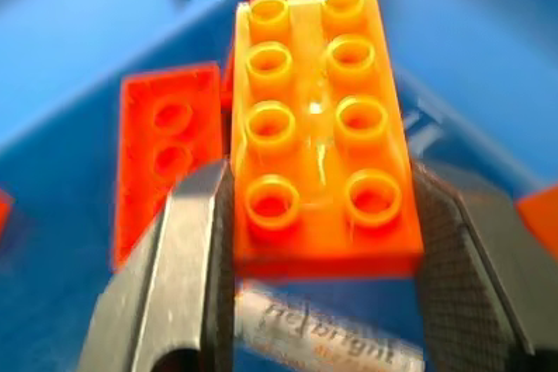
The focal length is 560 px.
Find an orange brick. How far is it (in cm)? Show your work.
Position in the image: (323, 129)
Endpoints: (230, 139), (403, 128)
Span in the image = √((403 - 230)² + (139 - 128)²) = 173 px
True span ≈ 2.9 cm
Depth = focal length · true span / span in the image = 560 · 2.9 / 173 = 9.4 cm
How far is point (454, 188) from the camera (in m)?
0.075
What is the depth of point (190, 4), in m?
0.197
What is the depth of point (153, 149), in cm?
15.7
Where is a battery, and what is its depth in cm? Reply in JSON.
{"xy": [326, 344], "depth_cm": 12.6}
